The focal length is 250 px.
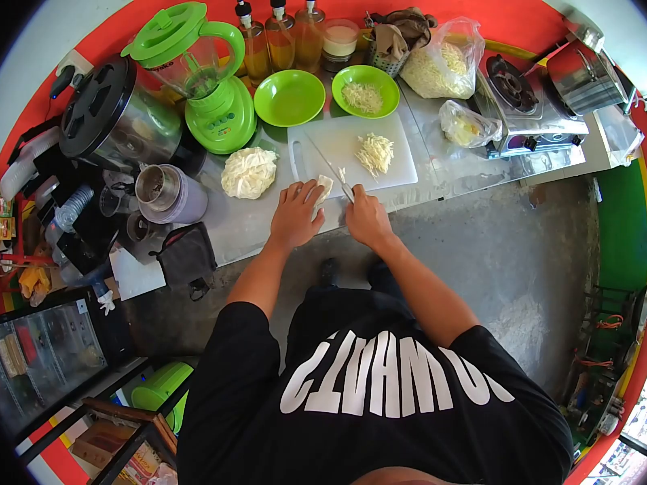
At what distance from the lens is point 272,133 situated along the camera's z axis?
611mm

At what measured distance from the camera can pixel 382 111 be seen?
22.17 inches

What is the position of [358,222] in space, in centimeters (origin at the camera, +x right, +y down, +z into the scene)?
(6.6, -3.8, 46.6)

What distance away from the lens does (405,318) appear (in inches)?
17.22

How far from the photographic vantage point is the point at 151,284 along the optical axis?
0.557 metres

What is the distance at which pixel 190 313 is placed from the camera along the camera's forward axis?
1.383 meters

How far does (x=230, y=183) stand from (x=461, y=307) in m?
0.529

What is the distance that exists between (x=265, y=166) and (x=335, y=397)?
0.474m

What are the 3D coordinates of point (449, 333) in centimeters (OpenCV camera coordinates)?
(19.6, 14.3, 33.6)

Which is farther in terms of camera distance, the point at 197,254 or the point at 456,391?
the point at 197,254

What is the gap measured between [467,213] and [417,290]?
1275 millimetres

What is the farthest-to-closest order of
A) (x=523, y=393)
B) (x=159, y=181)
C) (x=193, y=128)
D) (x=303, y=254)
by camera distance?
(x=303, y=254) > (x=193, y=128) > (x=159, y=181) > (x=523, y=393)

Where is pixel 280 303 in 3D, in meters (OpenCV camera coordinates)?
(-0.238, 0.333, 1.318)

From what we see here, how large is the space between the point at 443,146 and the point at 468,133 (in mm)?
95

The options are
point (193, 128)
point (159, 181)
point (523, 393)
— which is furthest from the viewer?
point (193, 128)

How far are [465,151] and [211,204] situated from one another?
76.7 cm

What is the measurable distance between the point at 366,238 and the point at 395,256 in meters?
0.067

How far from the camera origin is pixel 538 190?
4.374 feet

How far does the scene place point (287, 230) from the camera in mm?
547

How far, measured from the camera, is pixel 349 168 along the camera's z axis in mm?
582

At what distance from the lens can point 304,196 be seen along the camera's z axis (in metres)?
0.546

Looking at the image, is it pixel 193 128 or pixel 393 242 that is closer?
pixel 393 242

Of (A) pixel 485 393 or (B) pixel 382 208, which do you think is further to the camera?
(B) pixel 382 208
